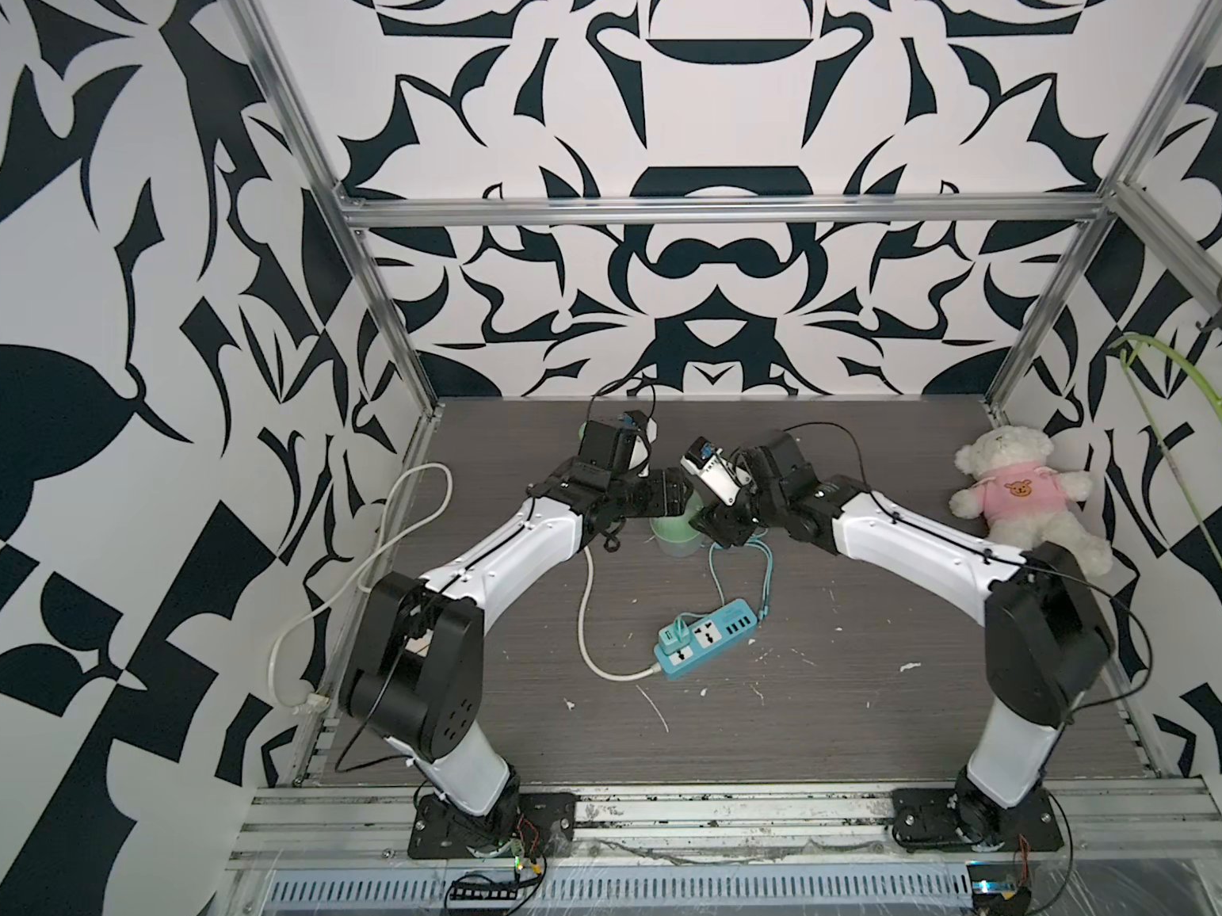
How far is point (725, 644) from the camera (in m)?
0.88
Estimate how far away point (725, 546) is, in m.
0.82
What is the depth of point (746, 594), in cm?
94.4
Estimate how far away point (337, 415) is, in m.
0.97
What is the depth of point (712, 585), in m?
0.95
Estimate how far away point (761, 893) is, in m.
0.71
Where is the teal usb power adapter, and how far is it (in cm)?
(672, 638), 82.9 cm
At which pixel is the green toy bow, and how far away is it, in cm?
(1125, 345), 90.6 cm
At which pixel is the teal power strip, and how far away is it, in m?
(727, 627), 0.887 m
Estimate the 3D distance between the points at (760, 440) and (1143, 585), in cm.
65.5
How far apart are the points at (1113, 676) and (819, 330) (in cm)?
74.2
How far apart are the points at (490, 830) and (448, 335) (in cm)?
83.4
